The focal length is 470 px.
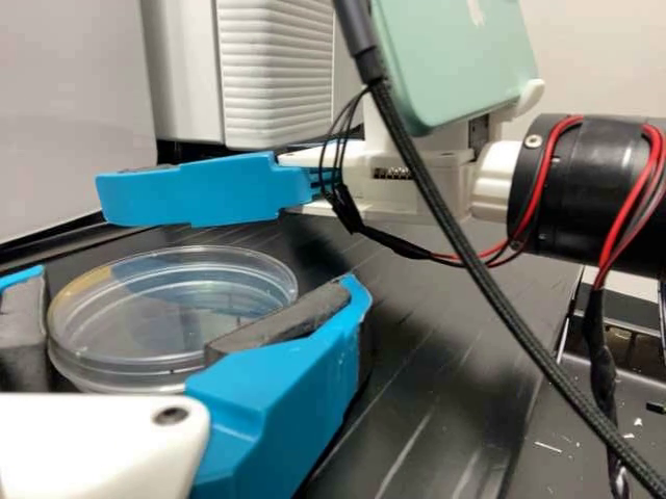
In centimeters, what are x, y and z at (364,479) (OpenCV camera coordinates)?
(1.1, 7.0, 14.1)

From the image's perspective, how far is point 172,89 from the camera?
397mm

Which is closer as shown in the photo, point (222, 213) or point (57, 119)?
point (222, 213)

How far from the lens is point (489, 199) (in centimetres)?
19.8

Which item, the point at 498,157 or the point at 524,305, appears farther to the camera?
the point at 524,305

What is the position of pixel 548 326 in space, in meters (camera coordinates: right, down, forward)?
(0.107, 0.040, 0.229)

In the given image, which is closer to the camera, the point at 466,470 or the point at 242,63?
the point at 466,470

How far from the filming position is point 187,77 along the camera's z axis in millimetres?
389

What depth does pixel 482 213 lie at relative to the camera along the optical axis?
0.205 meters

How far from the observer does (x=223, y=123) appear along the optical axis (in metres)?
0.401

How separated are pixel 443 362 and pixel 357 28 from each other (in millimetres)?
139

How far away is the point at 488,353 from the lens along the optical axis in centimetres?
20.4

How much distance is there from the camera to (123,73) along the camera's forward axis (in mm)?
340

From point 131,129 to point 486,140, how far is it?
0.873 feet

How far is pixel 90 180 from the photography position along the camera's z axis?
0.330 meters

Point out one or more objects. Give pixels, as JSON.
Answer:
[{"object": "cable", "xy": [489, 286]}]

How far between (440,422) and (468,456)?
16 mm

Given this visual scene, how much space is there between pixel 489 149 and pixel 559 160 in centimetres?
3.5
